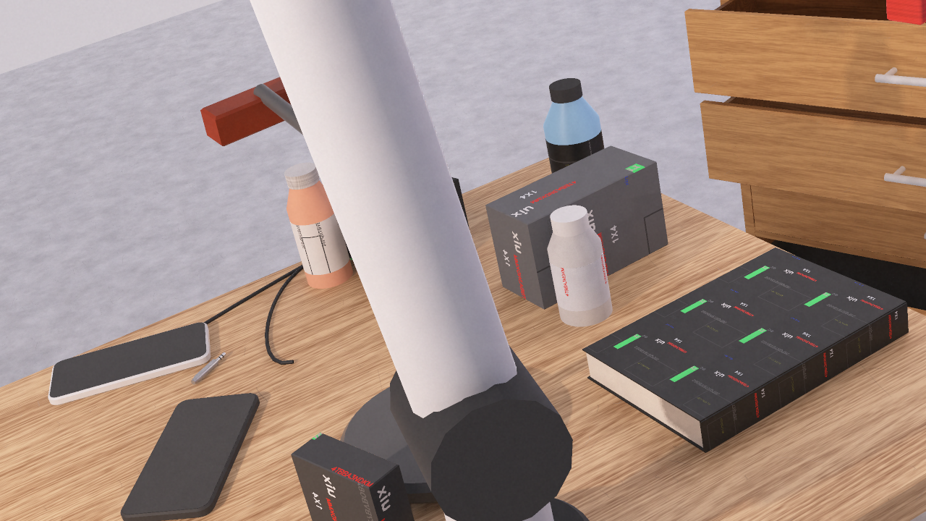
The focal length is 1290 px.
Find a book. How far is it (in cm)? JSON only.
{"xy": [744, 346], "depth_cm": 94.2}
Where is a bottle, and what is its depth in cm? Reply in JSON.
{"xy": [578, 268], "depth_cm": 103.7}
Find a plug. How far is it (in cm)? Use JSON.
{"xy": [207, 369], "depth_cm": 111.4}
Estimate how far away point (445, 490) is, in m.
0.702
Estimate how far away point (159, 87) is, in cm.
458.0
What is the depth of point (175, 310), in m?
3.013
